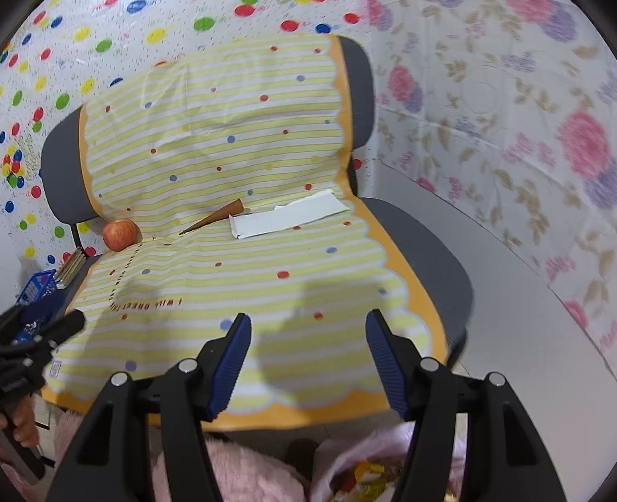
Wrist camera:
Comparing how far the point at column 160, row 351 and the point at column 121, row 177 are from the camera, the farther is the point at column 121, row 177.
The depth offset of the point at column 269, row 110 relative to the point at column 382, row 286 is 11.3 cm.
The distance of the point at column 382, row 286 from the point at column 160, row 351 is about 26.9 cm.
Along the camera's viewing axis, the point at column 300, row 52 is 35.6 cm out.
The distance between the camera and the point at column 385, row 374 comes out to 8.4 cm.
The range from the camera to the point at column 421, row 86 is 46.7 cm.
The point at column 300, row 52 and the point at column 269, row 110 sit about 14.2 cm from each other.
